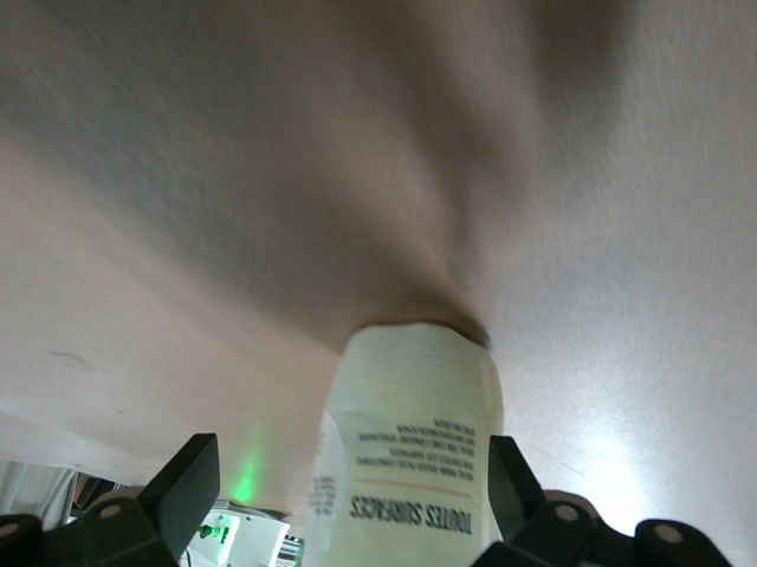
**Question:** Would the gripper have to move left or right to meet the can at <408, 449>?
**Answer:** right

